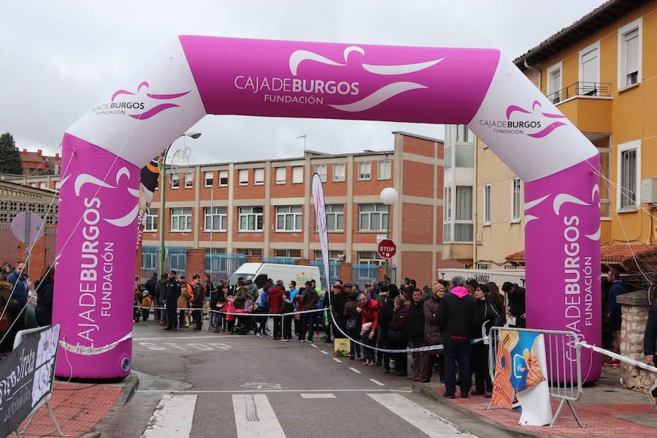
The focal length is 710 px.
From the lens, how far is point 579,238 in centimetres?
1174

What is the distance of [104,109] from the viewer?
446 inches

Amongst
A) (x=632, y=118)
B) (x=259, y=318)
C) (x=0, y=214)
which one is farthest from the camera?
(x=0, y=214)

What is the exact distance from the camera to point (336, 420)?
9297mm

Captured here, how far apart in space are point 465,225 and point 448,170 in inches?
103

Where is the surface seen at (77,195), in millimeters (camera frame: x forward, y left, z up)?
(11219, 3964, 374)

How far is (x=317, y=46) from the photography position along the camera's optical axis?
11492 millimetres

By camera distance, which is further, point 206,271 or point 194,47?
point 206,271

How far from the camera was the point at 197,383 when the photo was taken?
1252 centimetres

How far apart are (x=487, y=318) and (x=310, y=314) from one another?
9.95 metres

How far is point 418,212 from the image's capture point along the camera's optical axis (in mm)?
48719

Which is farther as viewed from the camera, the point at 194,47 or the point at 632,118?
the point at 632,118

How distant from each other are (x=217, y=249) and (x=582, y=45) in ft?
132

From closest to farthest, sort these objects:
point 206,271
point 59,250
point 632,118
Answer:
point 59,250 < point 632,118 < point 206,271

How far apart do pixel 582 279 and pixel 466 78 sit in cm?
381

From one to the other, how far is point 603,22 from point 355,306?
10485 mm

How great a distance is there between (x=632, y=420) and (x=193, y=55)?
8.22m

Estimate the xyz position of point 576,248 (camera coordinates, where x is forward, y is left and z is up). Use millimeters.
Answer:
(11711, -4078, -486)

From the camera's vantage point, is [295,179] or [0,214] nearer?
[0,214]

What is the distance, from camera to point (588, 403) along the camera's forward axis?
10.5m

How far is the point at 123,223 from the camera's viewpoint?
11422 mm

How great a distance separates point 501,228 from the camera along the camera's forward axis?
1012 inches

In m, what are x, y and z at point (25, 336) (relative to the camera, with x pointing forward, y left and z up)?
(7.00, 2.98, -1.15)
